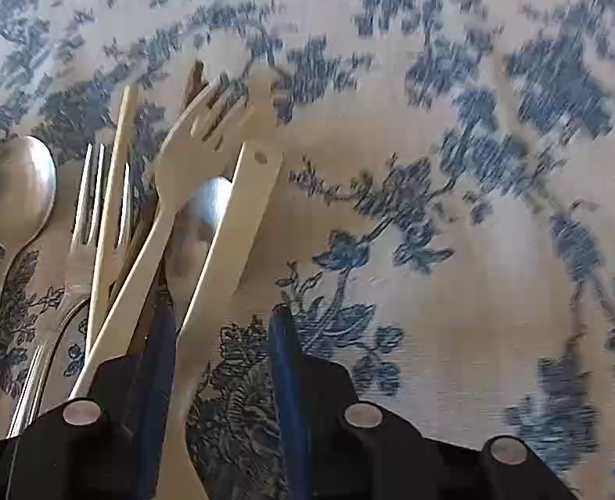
* **foreground pick, the spot at [454, 320] vs the metal fork located at [88, 217]:** The spot at [454, 320].
* **foreground pick, the spot at [275, 461] vs the cream fork located at [182, 161]:** The spot at [275, 461].
* **foreground pick, the spot at [108, 430] vs the metal spoon located at [16, 193]:** The spot at [108, 430].
* **camera-to-spot at [40, 304] distance:** 0.16 meters.
* **measured depth of the spot at [544, 209]:** 0.16 meters.
